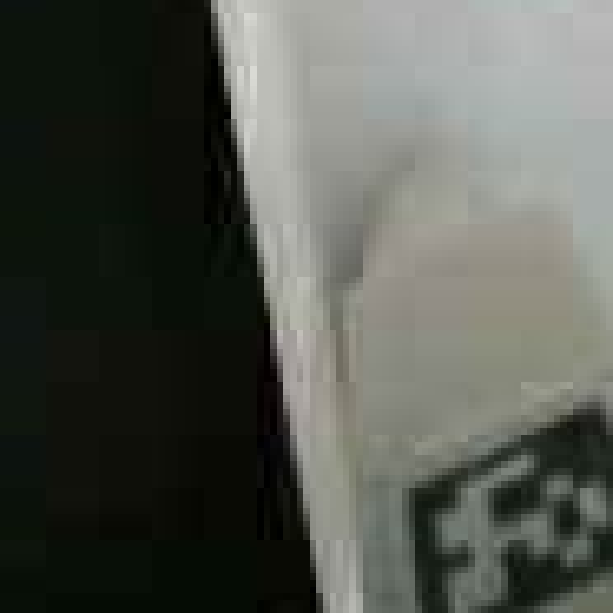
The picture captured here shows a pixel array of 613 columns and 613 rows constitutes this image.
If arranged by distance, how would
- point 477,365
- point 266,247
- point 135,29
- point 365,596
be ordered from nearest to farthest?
point 365,596 → point 477,365 → point 266,247 → point 135,29

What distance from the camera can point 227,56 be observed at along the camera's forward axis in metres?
0.144

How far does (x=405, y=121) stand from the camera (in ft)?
0.560

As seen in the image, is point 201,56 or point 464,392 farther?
point 201,56

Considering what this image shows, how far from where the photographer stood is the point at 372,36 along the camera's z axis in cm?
16.9

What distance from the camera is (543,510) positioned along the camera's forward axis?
0.310ft

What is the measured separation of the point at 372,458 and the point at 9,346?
0.086m

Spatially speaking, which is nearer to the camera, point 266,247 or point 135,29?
point 266,247

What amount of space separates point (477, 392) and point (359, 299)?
33 millimetres

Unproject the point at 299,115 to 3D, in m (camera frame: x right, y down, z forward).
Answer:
(-0.001, -0.017, 0.166)

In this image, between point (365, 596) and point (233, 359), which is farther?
point (233, 359)

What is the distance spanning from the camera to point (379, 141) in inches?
6.74

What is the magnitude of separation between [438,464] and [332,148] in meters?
0.070

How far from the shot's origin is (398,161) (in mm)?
172

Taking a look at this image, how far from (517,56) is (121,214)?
2.58 inches

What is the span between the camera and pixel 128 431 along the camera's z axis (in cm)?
18.1

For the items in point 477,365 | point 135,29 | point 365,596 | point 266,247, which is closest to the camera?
point 365,596

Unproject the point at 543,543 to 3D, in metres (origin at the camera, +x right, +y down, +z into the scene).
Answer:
(0.021, 0.012, 0.091)

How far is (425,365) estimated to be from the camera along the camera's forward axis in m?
0.123

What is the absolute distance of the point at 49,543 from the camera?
0.185 meters

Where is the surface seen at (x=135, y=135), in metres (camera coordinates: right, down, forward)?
(-0.027, -0.015, 0.174)

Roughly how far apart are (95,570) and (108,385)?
19mm

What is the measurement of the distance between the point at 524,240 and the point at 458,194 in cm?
2.0
